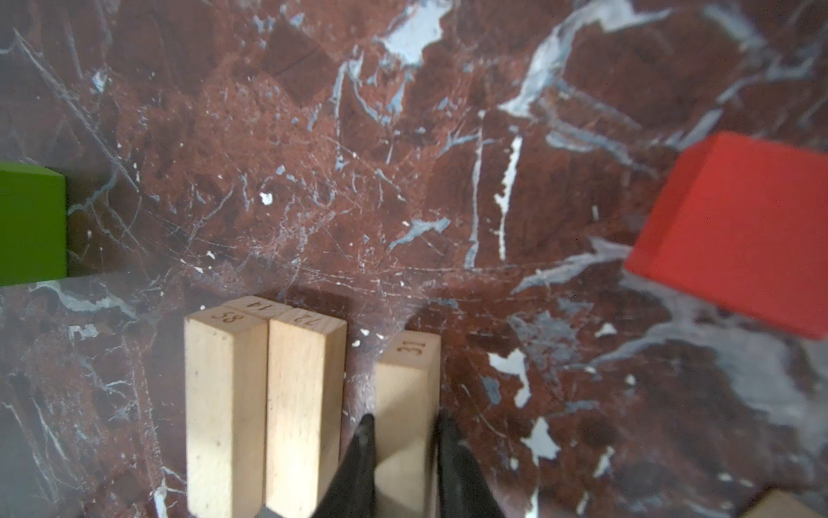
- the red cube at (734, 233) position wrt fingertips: 7 centimetres right, 7 centimetres up, 1 centimetre back
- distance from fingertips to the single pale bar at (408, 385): 3 centimetres
